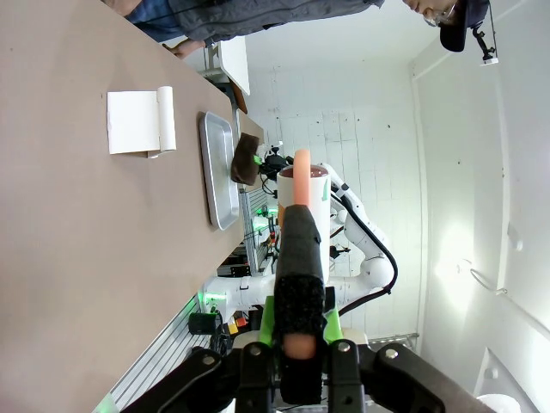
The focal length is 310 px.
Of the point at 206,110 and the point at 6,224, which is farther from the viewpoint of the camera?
the point at 206,110

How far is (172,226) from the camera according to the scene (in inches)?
25.53

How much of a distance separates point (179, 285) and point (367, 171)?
11.517 ft

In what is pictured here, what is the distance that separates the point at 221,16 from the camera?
671 mm

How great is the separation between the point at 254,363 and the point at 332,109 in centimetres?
394.3

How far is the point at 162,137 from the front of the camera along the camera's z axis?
0.474 m

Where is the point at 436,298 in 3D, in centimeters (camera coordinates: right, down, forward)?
(207.3, 110.9, 351.7)

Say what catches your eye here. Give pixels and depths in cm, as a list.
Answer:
- stand (137, 120): 45.6 cm
- table (59, 257): 31.3 cm

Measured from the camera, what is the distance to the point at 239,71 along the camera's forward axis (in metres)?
1.492

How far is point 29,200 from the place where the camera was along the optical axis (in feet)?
0.890

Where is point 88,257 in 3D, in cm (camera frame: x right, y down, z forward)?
(-25.3, 6.3, 36.8)

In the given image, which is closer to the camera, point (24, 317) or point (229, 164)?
point (24, 317)

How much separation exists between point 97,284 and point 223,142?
796mm

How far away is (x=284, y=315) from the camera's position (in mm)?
110

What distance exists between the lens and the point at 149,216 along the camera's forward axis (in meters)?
0.552

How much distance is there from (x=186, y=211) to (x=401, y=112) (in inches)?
143.25

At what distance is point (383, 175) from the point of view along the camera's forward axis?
3.788 metres

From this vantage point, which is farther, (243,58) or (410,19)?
(410,19)
